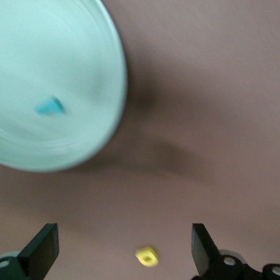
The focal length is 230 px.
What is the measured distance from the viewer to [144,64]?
0.694 ft

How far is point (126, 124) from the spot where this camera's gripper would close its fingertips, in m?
0.110

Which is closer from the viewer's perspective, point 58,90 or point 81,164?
point 58,90

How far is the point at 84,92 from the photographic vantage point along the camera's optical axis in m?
0.222

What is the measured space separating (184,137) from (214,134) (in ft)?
0.100

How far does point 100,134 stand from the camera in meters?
0.220

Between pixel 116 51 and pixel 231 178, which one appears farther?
pixel 231 178

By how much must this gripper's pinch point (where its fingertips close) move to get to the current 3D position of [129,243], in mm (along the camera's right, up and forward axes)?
(-4, -78, 146)

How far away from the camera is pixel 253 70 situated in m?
0.206

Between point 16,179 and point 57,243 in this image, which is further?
point 16,179

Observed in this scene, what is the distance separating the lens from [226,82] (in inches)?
8.35

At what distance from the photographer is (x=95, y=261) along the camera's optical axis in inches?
13.07

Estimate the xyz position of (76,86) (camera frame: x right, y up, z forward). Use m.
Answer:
(-0.062, 0.052, 0.221)

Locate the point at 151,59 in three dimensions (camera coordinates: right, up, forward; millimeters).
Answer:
(10, 75, 209)

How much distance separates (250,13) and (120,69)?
0.385 feet

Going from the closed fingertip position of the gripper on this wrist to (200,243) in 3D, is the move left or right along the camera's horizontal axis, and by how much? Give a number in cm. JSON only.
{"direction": "right", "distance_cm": 4.5}

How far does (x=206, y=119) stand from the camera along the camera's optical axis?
0.228 metres

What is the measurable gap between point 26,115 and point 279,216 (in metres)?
0.315

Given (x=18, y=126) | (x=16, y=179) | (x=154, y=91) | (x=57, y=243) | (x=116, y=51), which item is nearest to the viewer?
(x=57, y=243)

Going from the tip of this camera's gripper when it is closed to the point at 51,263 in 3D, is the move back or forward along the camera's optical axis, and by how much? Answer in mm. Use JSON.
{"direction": "back", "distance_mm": 25}

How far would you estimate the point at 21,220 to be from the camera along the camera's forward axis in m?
0.311

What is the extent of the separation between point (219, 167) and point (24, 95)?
22.0 centimetres

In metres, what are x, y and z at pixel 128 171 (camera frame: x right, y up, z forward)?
(-0.014, -0.036, 0.262)

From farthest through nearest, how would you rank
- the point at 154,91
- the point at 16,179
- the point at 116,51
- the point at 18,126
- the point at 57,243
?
1. the point at 16,179
2. the point at 18,126
3. the point at 154,91
4. the point at 116,51
5. the point at 57,243

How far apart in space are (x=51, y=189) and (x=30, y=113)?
10.2 cm

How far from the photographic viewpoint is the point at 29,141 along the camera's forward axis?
0.815 ft

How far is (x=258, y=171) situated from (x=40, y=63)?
252 mm
